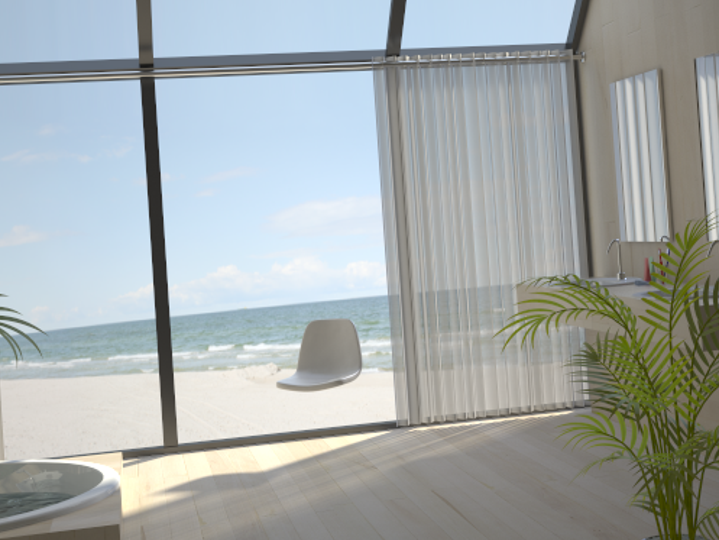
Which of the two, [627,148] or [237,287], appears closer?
[627,148]

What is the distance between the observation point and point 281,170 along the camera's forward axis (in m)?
17.4

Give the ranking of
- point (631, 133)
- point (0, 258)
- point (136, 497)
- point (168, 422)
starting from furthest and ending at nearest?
point (0, 258) → point (168, 422) → point (631, 133) → point (136, 497)

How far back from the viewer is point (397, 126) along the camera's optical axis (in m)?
7.17

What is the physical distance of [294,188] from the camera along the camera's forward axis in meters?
17.4

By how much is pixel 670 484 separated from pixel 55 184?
567 inches

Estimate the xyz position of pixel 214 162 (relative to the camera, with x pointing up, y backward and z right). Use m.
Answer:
(1.45, -17.33, -1.94)

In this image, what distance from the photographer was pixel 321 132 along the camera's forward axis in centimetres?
1742

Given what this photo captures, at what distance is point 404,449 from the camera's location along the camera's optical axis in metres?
6.67

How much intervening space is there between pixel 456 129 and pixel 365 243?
33.6ft

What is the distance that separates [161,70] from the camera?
693 centimetres

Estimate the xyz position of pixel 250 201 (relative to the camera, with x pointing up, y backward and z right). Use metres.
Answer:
(0.92, -17.40, -1.46)

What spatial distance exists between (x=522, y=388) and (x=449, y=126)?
1562mm

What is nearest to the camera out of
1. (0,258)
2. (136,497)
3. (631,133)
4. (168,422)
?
(136,497)

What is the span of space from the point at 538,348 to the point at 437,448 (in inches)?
41.0

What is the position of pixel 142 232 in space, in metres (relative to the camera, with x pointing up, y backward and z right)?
(0.51, -17.19, -2.86)

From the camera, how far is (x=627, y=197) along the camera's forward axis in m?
6.82

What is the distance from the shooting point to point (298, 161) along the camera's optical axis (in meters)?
17.4

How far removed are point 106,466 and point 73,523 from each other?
0.97 metres

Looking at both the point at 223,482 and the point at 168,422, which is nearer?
the point at 223,482

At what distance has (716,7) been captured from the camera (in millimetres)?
5636

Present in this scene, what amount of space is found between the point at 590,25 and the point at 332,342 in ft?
7.62

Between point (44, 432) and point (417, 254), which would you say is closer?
point (417, 254)
